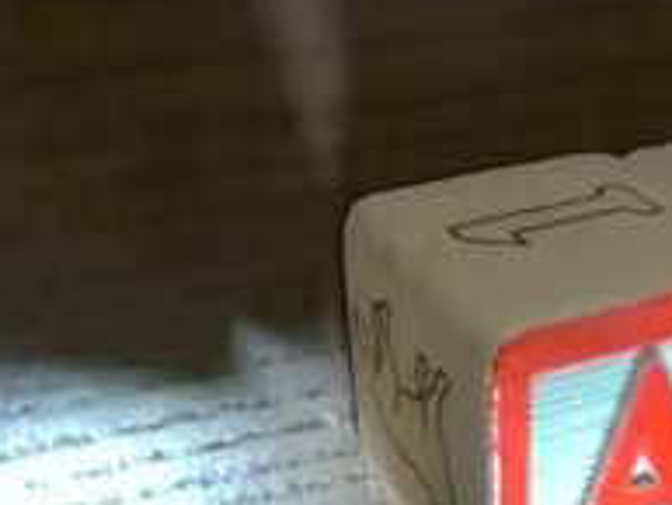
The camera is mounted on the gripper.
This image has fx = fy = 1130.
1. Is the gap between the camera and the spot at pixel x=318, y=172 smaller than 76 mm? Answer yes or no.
no
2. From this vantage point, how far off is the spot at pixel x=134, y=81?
about 95 mm
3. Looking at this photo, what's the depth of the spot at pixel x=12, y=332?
about 100 mm
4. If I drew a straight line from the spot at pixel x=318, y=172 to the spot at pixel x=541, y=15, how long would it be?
about 26 mm
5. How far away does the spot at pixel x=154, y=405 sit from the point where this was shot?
about 108 mm
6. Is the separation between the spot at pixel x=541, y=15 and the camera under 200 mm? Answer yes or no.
yes
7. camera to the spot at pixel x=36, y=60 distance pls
about 92 mm
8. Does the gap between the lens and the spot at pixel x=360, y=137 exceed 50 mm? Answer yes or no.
yes
